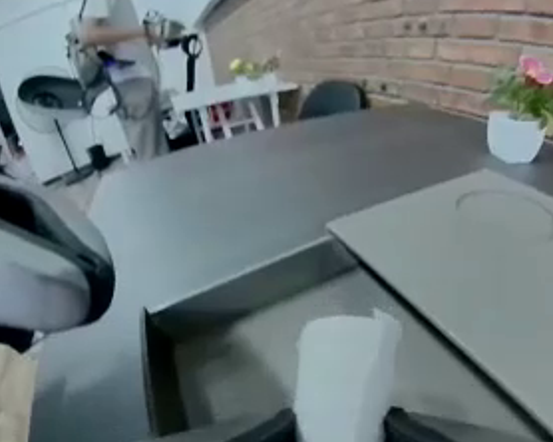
For this photo, is the spot at (180, 349) or the spot at (195, 22) closer to the camera?
=> The spot at (180, 349).
How much farther into the scene does the spot at (277, 120) lie than the spot at (144, 271)? A rough figure will do.
=> About 119 centimetres.
Distance between the spot at (124, 359) and the spot at (144, 271) please
A rough figure will do.
=> About 10 centimetres.
how far away is the spot at (201, 70) from the camera in this shot
A rough figure will do.
=> About 320 centimetres.
Which of these is closer to the viewer: the spot at (124, 359) or the spot at (432, 24)?
=> The spot at (124, 359).
